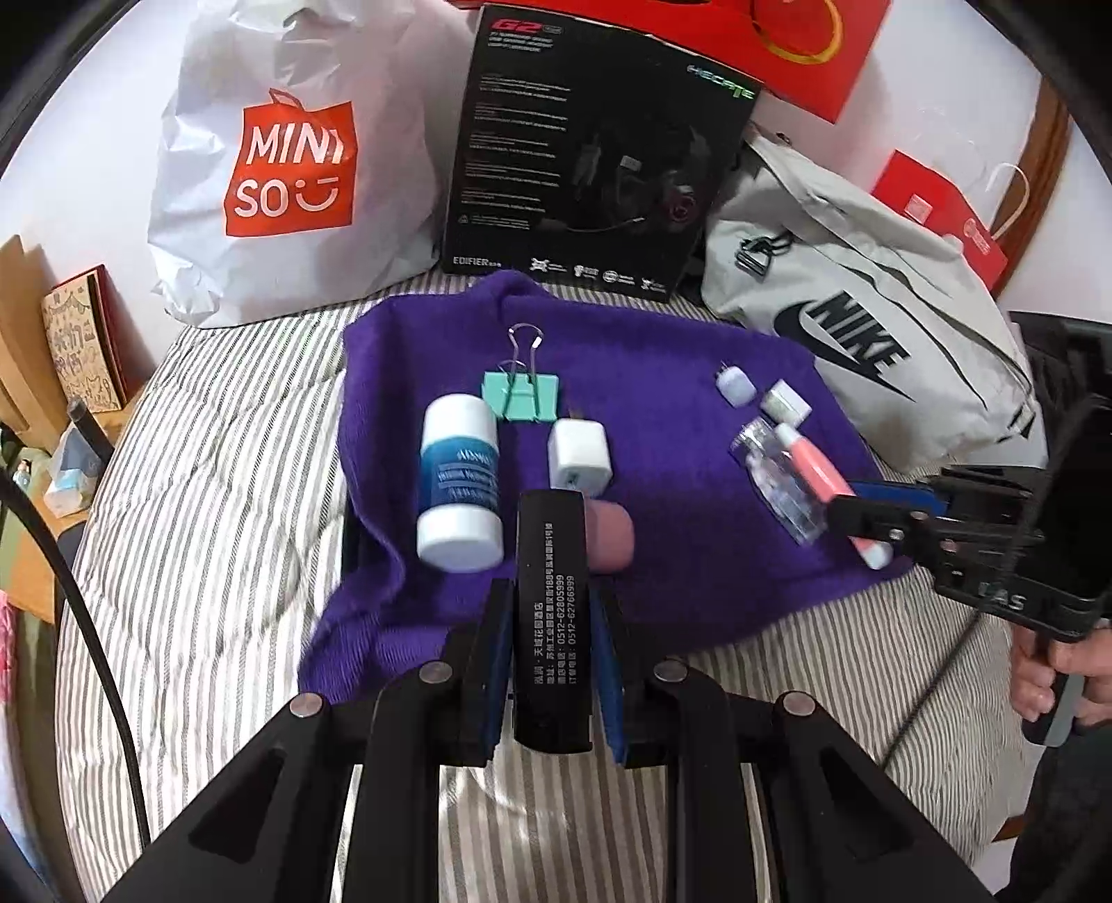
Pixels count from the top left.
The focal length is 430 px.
The white jar measures 0.032 m across.
The actual length of the white jar is close to 0.081 m.
Between the white jar and the teal binder clip, the greater distance from the camera belongs to the teal binder clip.
